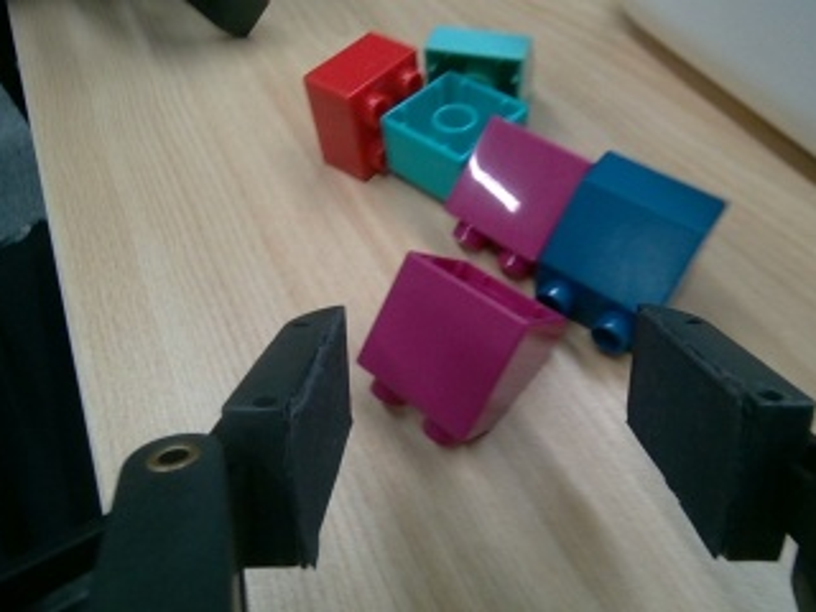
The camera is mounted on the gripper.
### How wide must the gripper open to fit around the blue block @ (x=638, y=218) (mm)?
30 millimeters

